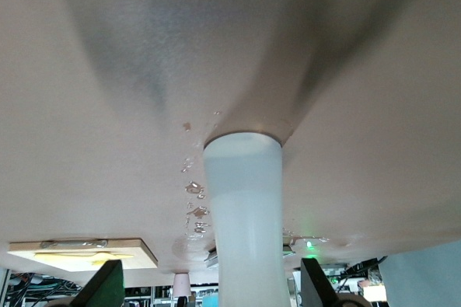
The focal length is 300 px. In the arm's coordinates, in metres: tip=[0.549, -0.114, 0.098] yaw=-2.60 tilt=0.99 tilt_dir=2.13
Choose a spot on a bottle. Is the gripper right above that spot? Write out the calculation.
Bottle: at (245, 229)
Spot straight below the gripper: (211, 103)
Offset right in the image ≈ 0.021 m
Offset up in the image ≈ -0.045 m
Image right, in the arm's axes = (cos(yaw), sin(yaw)) = (cos(-2.60), sin(-2.60)) = (-0.857, -0.516)
Image up, in the arm's axes = (-sin(yaw), cos(yaw)) = (0.516, -0.857)
Move = offset right · image right + offset up · image up = 0.021 · (-0.857, -0.516) + (-0.045) · (0.516, -0.857) = (-0.041, 0.028) m
Goal = tip + move = (0.549, -0.114) + (-0.041, 0.028) = (0.508, -0.086) m
Distance to move = √((-0.041)² + 0.028²) = 0.050 m
Lined up (within 0.02 m)? 0.050 ≥ 0.02, so no
